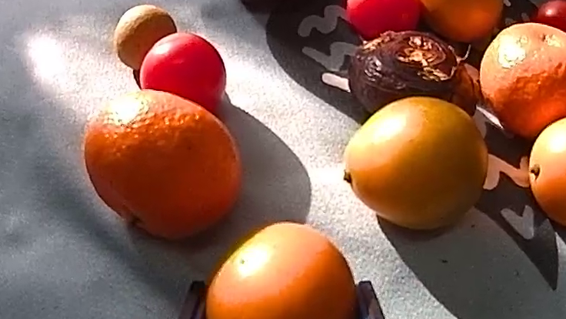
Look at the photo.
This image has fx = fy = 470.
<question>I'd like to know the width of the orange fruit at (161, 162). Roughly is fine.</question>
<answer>roughly 4 centimetres</answer>
